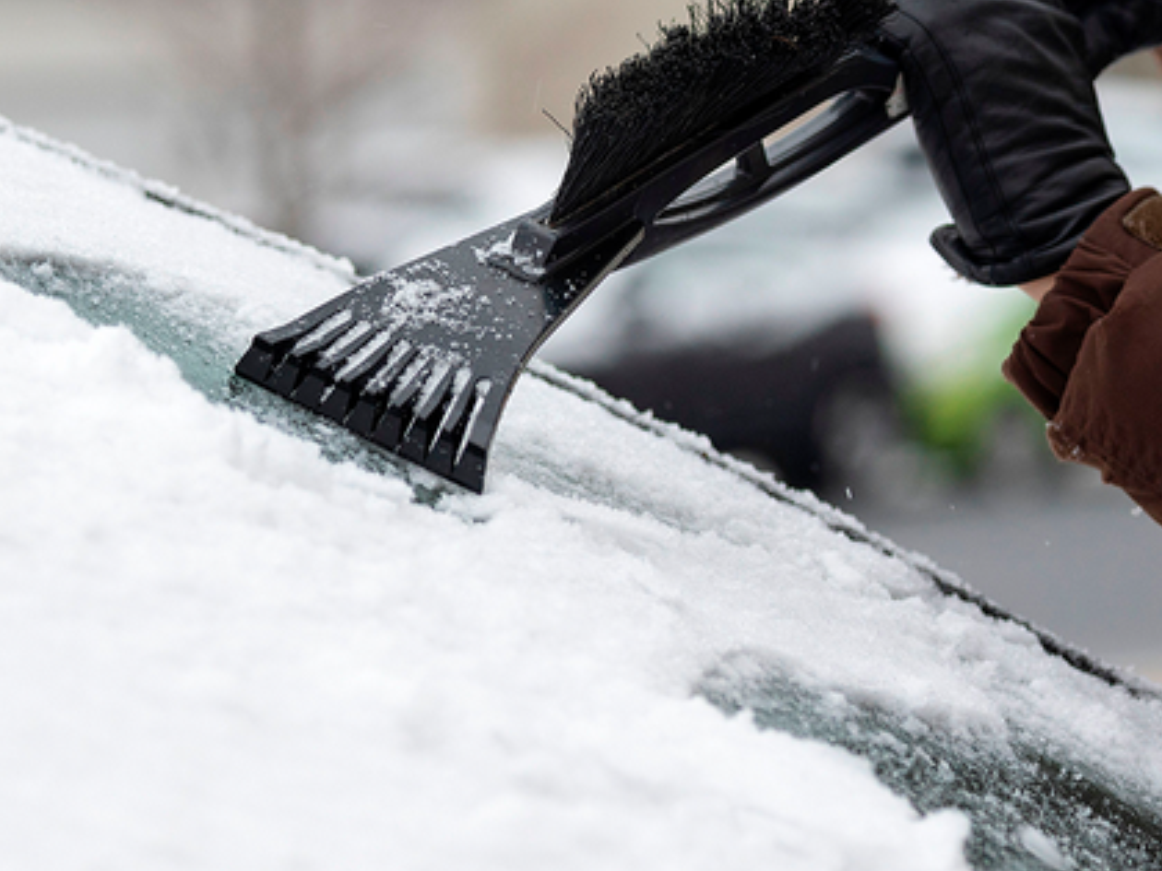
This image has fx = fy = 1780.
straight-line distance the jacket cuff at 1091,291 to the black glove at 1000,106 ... 11.8 cm
